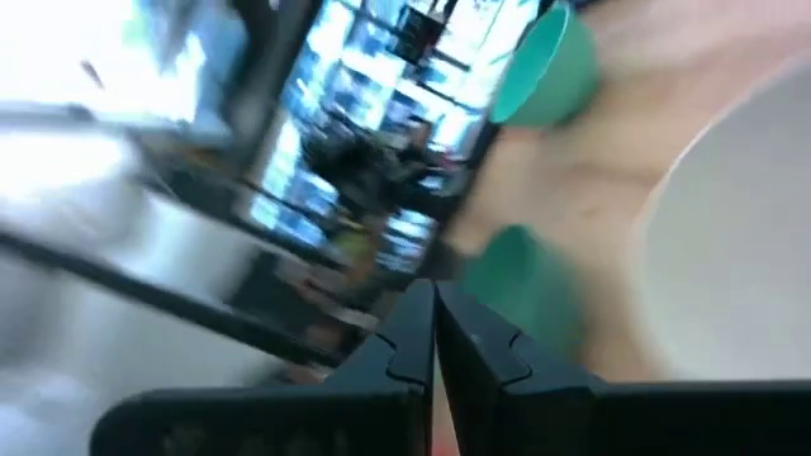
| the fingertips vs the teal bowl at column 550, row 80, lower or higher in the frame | lower |
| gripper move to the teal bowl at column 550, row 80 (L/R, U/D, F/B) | right by 14 centimeters, then up by 5 centimeters, then forward by 36 centimeters |
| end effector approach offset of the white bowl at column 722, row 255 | 9 centimeters |
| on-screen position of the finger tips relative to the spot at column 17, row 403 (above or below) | above |
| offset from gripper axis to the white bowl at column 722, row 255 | right by 14 centimeters, then down by 3 centimeters |
